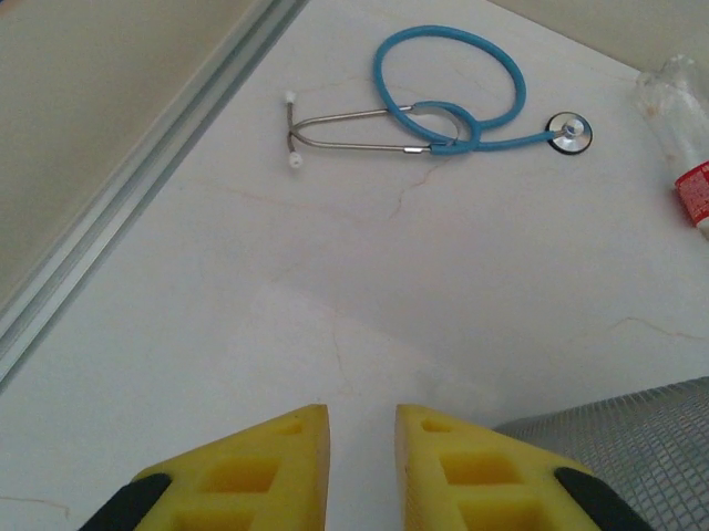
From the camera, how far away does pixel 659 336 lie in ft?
1.207

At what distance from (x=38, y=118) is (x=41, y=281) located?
12.2 centimetres

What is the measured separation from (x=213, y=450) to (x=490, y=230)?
347mm

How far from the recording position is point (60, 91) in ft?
1.005

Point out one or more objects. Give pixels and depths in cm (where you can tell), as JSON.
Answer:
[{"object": "blue stethoscope", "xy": [450, 95], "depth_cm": 43.0}, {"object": "bin", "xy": [632, 441]}, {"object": "red-labelled bottle", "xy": [687, 133], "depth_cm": 45.6}]

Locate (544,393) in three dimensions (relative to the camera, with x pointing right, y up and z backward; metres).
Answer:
(0.147, -0.100, -0.337)

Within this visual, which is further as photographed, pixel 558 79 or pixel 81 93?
pixel 558 79

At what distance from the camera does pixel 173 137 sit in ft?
1.257

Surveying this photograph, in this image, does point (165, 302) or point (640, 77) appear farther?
point (640, 77)

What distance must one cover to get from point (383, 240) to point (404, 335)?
81mm

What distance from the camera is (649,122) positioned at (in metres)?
0.456

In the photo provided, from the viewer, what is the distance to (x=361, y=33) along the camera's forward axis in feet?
1.463

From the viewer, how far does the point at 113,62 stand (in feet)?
1.115

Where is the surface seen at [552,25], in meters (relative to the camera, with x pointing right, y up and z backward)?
(0.232, 0.281, -0.506)

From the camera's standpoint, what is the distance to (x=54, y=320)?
311 mm

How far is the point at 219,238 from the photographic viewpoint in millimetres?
346

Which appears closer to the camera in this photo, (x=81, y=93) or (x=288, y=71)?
(x=81, y=93)

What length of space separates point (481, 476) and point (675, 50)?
23.21 inches
